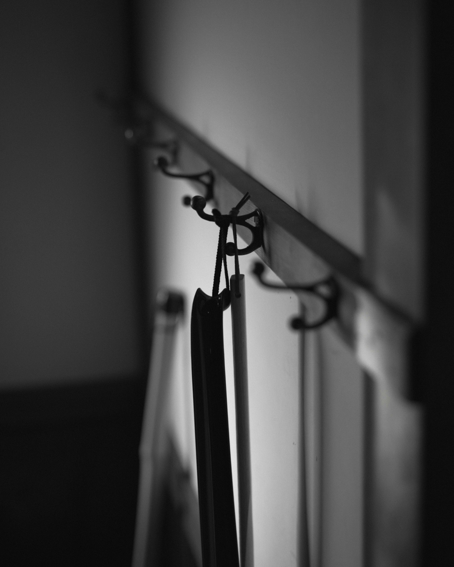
[request] Please report the distance between the lens and the wooden coat rack board at (x=304, y=257).
[reply] 93.9 cm.
